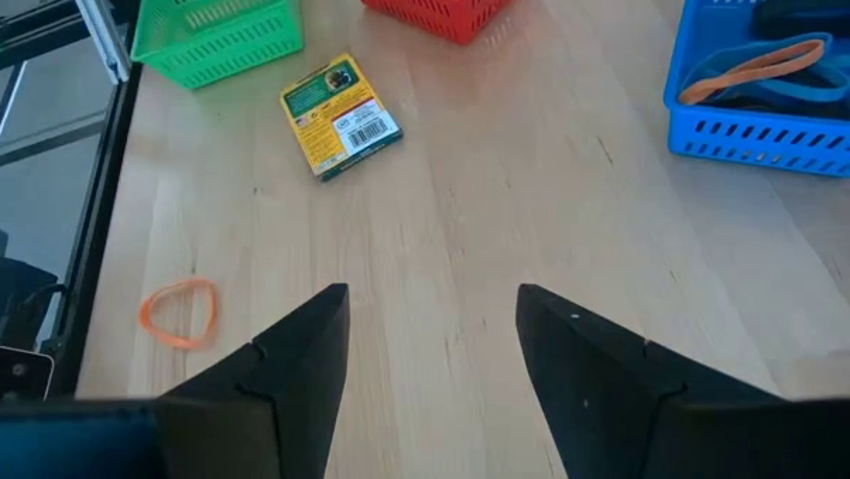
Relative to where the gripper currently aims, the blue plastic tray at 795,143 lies 191 mm right and 14 mm up.
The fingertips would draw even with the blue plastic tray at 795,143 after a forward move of 135 mm.
